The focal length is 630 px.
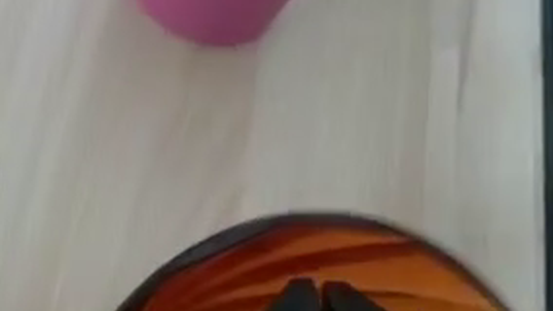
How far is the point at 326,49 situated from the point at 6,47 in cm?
11.8

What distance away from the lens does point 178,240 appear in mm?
213

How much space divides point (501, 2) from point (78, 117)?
0.234 m

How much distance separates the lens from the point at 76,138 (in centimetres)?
21.1

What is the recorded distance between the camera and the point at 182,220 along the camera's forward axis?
216 mm

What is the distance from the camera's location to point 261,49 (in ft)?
0.800

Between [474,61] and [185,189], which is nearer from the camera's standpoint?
[185,189]

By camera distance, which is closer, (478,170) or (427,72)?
(427,72)

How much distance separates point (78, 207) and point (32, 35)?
2.42 inches

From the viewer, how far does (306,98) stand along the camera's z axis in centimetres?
24.6

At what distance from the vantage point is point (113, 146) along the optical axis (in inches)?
8.44

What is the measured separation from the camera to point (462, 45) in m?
0.321

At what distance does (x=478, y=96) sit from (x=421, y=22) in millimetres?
65

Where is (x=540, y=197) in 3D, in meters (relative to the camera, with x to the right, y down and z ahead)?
(0.131, 0.021, 0.315)

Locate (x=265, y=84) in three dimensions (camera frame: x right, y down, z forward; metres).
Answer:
(-0.004, -0.027, 0.241)

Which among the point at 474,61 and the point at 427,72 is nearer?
the point at 427,72

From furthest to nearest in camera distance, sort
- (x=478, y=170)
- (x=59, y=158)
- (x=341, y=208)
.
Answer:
1. (x=478, y=170)
2. (x=341, y=208)
3. (x=59, y=158)

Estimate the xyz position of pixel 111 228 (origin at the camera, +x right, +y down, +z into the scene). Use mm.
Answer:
(-55, 24, 206)

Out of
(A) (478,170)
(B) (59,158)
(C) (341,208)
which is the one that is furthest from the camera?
(A) (478,170)

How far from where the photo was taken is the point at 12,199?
19.8 cm

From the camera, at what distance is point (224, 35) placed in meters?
0.229

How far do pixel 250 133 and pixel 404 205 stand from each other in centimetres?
6.8

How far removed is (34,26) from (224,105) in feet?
0.233
